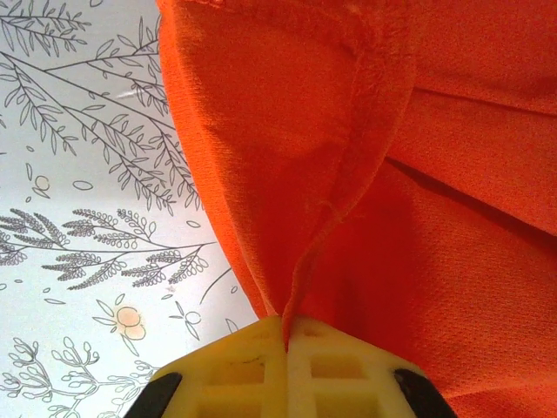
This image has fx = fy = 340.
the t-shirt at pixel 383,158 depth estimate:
120 mm.
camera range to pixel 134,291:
149 mm.
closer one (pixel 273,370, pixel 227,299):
Pixel 273,370.
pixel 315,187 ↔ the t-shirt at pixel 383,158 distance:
26 mm.
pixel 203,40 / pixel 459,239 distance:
108 mm.
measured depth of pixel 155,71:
126 mm.
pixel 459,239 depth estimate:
112 mm.
